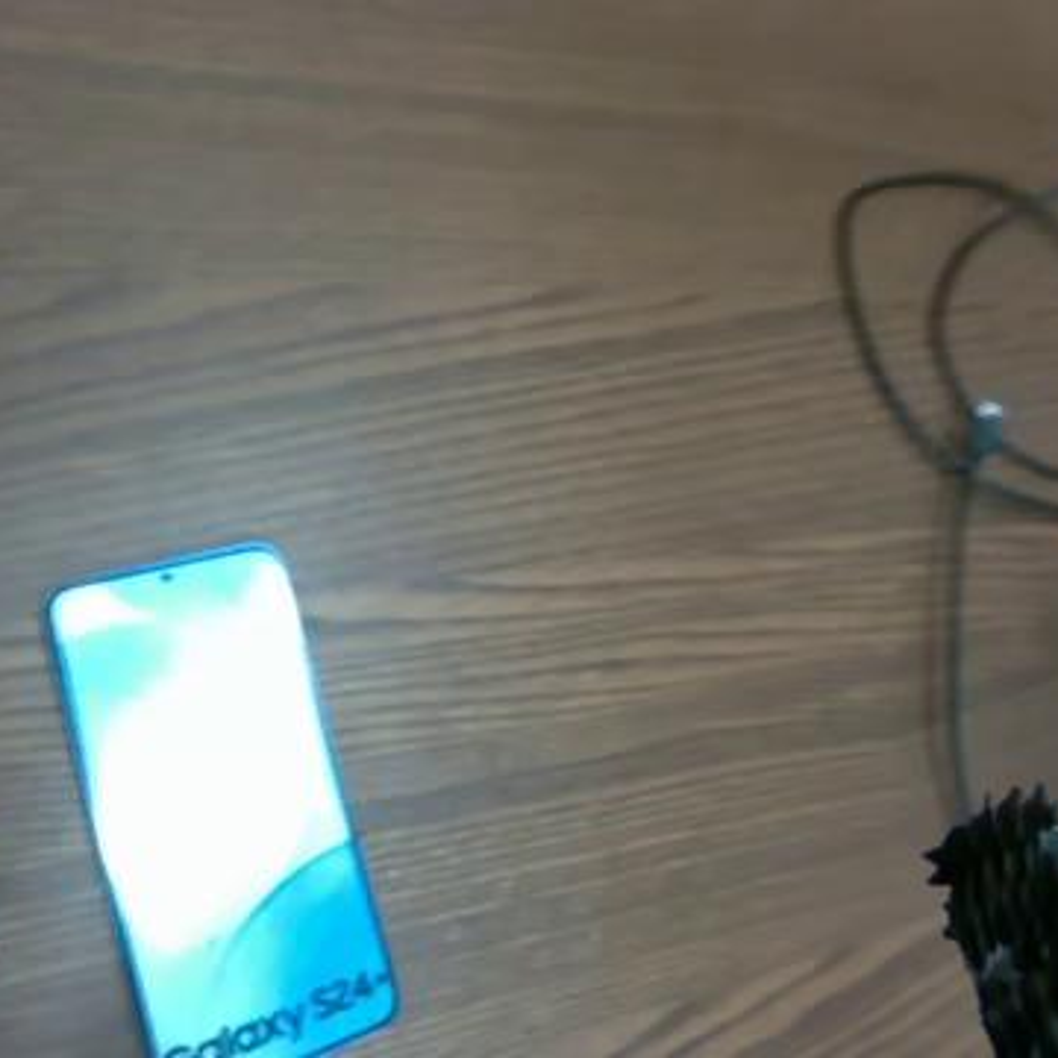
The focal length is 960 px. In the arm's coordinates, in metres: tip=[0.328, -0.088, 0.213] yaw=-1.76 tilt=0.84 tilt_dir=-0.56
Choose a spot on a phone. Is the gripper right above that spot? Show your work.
Phone: at (233, 865)
Going straight down, the gripper lands at: (160, 844)
Gap right in the image ≈ 0.023 m
Gap up in the image ≈ -0.006 m
Image right, in the arm's axes = (cos(yaw), sin(yaw)) = (cos(-1.76), sin(-1.76)) = (-0.188, -0.982)
Image up, in the arm's axes = (-sin(yaw), cos(yaw)) = (0.982, -0.188)
Move = gap right * image right + gap up * image up = 0.023 * (-0.188, -0.982) + (-0.006) * (0.982, -0.188) = (-0.010, -0.021) m
Target = tip + move = (0.328, -0.088) + (-0.010, -0.021) = (0.318, -0.109) m
Distance to move = sqrt((-0.010)^2 + (-0.021)^2) = 0.023 m
Lined up (within 0.02 m)? 0.023 >= 0.02, so no
